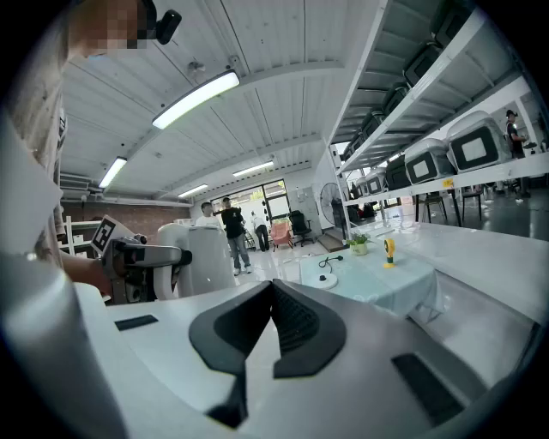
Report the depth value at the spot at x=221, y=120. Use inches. 74.5 inches
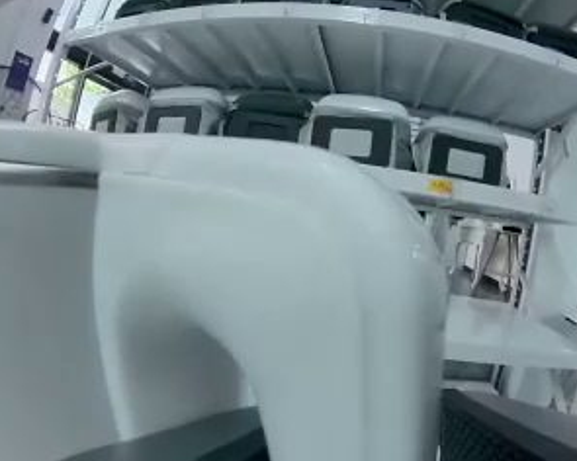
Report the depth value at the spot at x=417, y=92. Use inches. 40.3 inches
